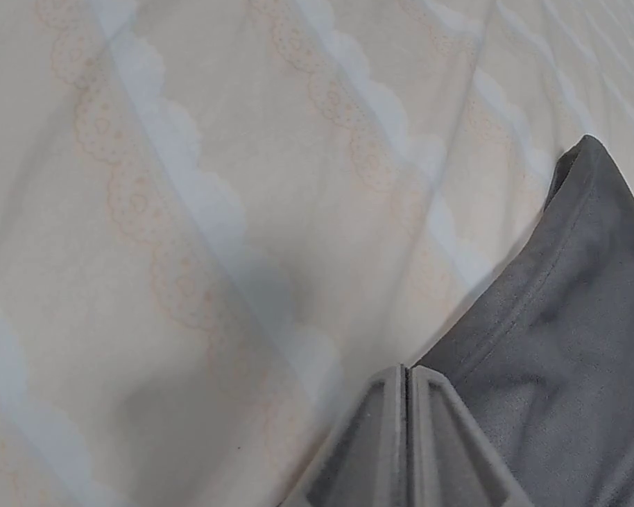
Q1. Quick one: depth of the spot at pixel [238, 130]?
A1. 120 millimetres

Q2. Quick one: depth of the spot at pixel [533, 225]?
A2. 154 millimetres

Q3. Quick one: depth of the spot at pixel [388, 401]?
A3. 82 millimetres

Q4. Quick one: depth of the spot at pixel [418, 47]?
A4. 150 millimetres

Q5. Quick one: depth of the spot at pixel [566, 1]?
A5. 220 millimetres

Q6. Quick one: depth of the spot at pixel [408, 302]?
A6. 129 millimetres

